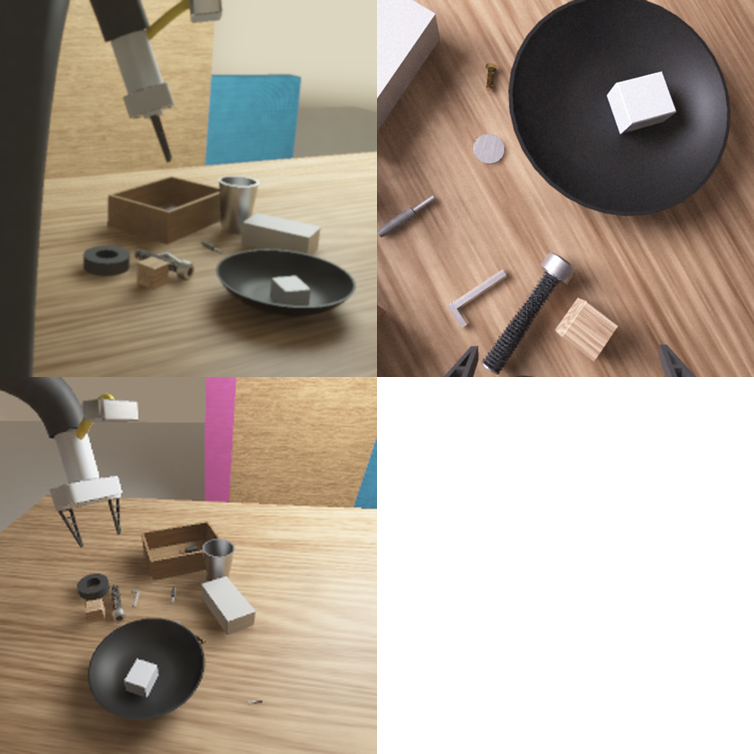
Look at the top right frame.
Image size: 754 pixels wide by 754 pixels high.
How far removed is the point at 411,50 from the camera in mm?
311

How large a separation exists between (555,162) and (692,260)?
0.141m

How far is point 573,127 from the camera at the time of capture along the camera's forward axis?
355 mm

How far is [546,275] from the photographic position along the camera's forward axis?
1.058 ft

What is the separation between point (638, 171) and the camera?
0.357 metres

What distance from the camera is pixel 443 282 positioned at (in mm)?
322

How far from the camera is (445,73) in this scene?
0.347 meters

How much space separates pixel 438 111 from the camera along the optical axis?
34.1 centimetres

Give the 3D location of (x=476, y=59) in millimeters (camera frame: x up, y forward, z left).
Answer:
(104, 353, 72)

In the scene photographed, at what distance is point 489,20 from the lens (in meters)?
0.360

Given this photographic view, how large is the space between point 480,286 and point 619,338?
115 millimetres

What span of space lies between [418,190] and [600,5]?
204 millimetres

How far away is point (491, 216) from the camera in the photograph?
0.336 metres

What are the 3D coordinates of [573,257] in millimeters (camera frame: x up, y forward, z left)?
(-54, 342, -6)

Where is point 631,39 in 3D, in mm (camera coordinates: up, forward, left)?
(126, 368, -56)
